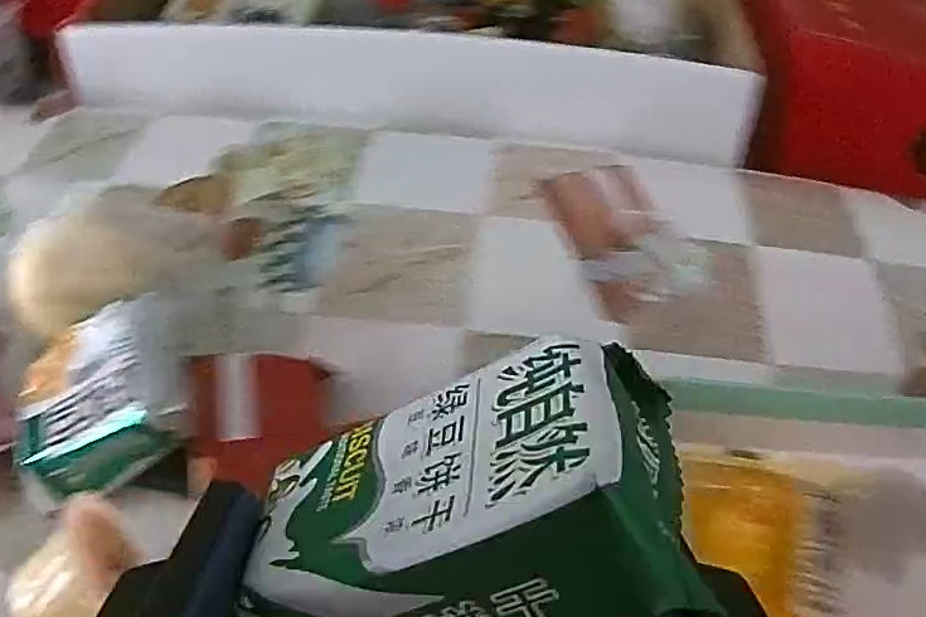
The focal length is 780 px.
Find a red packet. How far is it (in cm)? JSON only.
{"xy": [260, 399], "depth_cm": 24.3}
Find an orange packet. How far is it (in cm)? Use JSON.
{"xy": [770, 525], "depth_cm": 18.3}
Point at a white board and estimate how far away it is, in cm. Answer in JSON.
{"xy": [411, 84], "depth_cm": 41.0}
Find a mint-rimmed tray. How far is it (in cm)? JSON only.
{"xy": [915, 406], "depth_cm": 23.6}
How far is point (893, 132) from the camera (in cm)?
41.4
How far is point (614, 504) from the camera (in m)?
0.084
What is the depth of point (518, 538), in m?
0.086
